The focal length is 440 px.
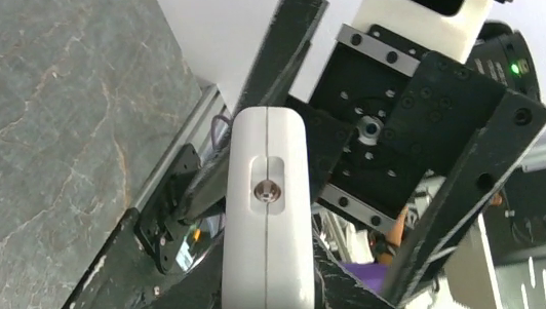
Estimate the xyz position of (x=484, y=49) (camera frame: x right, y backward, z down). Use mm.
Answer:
(130, -272, -64)

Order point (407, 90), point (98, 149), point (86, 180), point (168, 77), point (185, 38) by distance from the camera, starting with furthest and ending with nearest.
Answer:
1. point (185, 38)
2. point (168, 77)
3. point (98, 149)
4. point (86, 180)
5. point (407, 90)

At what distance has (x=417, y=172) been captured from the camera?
22.6 cm

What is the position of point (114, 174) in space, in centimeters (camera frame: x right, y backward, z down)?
(-16.9, -47.2, 2.1)

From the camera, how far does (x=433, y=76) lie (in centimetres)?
21.0

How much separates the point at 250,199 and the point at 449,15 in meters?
0.176

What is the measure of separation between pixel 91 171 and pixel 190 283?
37.8 cm

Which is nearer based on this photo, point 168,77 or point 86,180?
point 86,180

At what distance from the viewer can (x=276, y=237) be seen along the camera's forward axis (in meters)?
0.083

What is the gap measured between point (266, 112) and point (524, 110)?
14.4 cm

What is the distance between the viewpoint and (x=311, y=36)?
214 mm

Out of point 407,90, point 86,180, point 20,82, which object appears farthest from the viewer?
point 86,180

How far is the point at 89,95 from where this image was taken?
468 millimetres

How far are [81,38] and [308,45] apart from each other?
359mm

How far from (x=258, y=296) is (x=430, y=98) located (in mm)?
163

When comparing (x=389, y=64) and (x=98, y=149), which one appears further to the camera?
(x=98, y=149)

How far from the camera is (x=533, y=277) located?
14.540ft

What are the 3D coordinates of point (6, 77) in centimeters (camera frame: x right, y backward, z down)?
(-22.3, -37.1, -6.4)

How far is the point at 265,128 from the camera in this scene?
95mm

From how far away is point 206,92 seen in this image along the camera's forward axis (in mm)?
785

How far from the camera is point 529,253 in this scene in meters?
4.620

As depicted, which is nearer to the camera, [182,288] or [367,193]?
[182,288]

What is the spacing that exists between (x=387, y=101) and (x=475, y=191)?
0.069 m
